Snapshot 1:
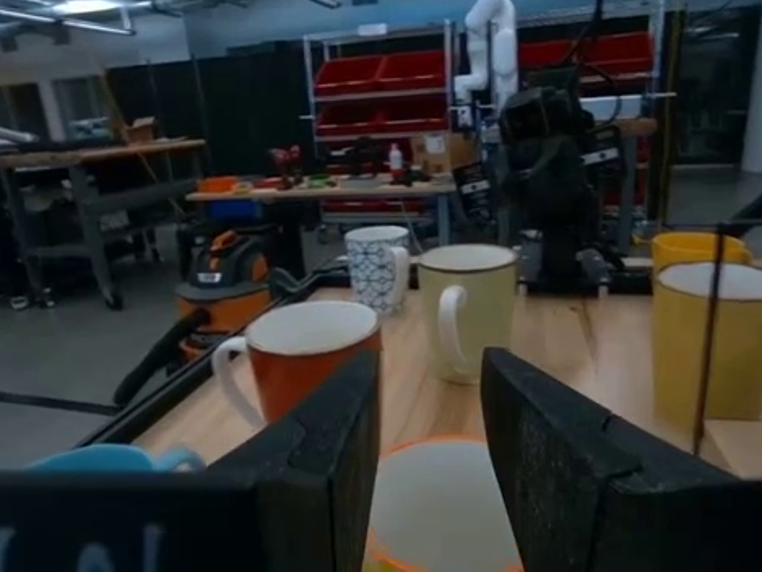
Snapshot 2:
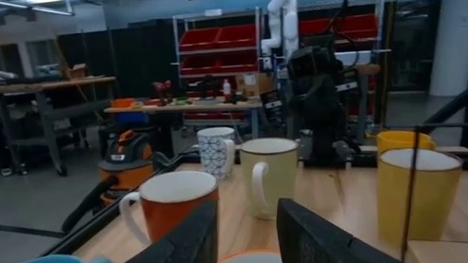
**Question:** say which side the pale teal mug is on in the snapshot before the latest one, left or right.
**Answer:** left

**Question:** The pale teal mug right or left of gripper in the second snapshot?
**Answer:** left

